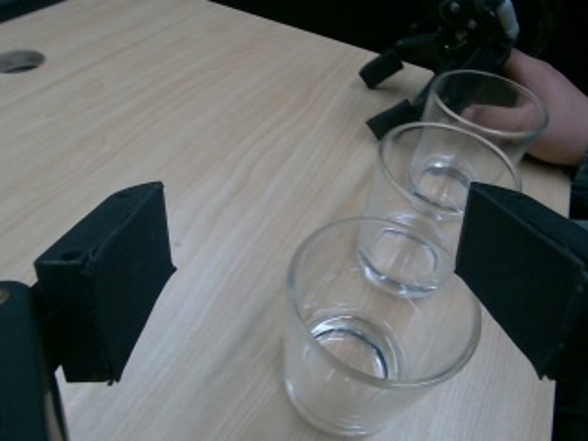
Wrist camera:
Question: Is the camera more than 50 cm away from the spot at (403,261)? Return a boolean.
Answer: False

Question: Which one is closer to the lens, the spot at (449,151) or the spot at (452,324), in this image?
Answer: The spot at (452,324)

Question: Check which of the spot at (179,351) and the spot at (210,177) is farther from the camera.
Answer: The spot at (210,177)

